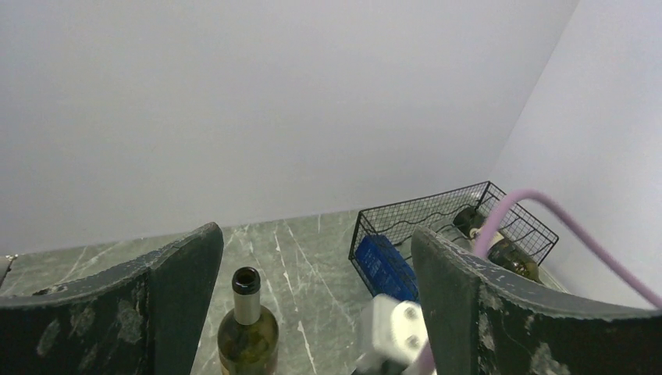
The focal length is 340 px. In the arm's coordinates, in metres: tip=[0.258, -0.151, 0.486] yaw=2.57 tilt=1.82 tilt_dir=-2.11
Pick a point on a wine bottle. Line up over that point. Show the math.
Wine bottle: pixel (249, 324)
Where the gripper would land: below the picture
Offset right in the picture ≈ -0.047 m
Offset up in the picture ≈ 0.105 m
Picture right, in the arm's axes = (cos(yaw), sin(yaw)) = (cos(2.57), sin(2.57)) = (-0.841, 0.541)
Picture up, in the arm's axes = (-sin(yaw), cos(yaw)) = (-0.541, -0.841)
Move = offset right · picture right + offset up · picture up = -0.047 · (-0.841, 0.541) + 0.105 · (-0.541, -0.841) = (-0.017, -0.114) m
Target = tip + move = (0.258, -0.151) + (-0.017, -0.114) = (0.241, -0.265) m
Length of the move = √((-0.017)² + (-0.114)²) = 0.115 m
Lined up before moving (within 0.02 m)? 0.115 ≥ 0.02, so no
